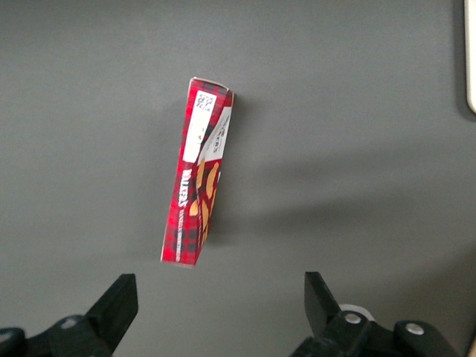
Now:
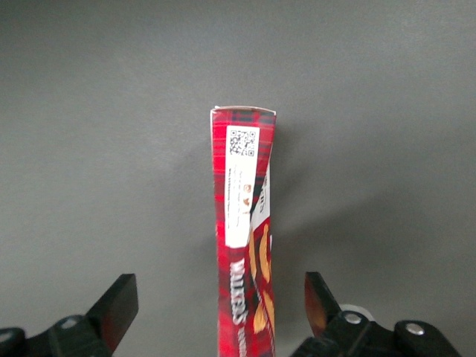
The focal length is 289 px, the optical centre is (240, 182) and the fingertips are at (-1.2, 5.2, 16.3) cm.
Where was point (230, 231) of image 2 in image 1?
[187, 151]
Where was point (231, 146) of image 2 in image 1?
[197, 103]
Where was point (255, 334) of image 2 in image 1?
[190, 216]
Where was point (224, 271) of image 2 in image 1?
[179, 175]
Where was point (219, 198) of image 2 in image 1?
[185, 132]
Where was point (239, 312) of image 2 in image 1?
[182, 199]
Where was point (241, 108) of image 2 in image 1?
[209, 82]
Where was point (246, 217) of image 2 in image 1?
[198, 146]
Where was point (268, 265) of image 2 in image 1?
[212, 190]
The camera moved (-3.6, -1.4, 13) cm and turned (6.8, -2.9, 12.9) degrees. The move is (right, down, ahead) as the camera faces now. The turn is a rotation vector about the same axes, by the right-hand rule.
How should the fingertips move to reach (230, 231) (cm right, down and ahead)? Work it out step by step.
Same point in image 1: (187, 151)
Lens distortion: small
Without the rotation = (187, 151) rotated by (-6.8, 2.9, -12.9) degrees = (200, 196)
Parallax in y = 196 - 231 = -35 px
Pixels from centre = 196 - 182 = 14 px
Depth = (focal length × move down - pixels from centre × move ahead) / parallax = (289 × (-1.4) - 14 × 13) / (-35) = (-404.6 - 182) / (-35) = -586.6 / (-35) = 16.8 cm
Right of the camera = (x - centre x) × depth / focal length = (230 - 240) × 16.8 / 289 = -0.6 cm
Down from the camera = (y - centre y) × depth / focal length = (231 - 182) × 16.8 / 289 = 2.8 cm
Offset = (right, down, depth) - fingertips = (-0.6, 2.8, 16.8) - (-1.2, 5.2, 16.3) = (0.6, -2.4, 0.5) cm
Between the fingers? no
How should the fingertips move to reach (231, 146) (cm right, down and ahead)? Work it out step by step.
Same point in image 1: (197, 103)
Lens distortion: small
Without the rotation = (197, 103) rotated by (-6.8, 2.9, -12.9) degrees = (200, 149)
Parallax in x = 200 - 231 = -31 px
Pixels from centre = 200 - 240 = -40 px
Depth = (focal length × move right - pixels from centre × move ahead) / parallax = (289 × (-3.6) - (-40) × 13) / (-31) = (-1040.4 - (-520)) / (-31) = -520.4 / (-31) = 16.8 cm
Right of the camera = (x - centre x) × depth / focal length = (231 - 240) × 16.8 / 289 = -0.5 cm
Down from the camera = (y - centre y) × depth / focal length = (146 - 182) × 16.8 / 289 = -2.1 cm
Offset = (right, down, depth) - fingertips = (-0.5, -2.1, 16.8) - (-1.2, 5.2, 16.3) = (0.7, -7.3, 0.5) cm
Between the fingers? no
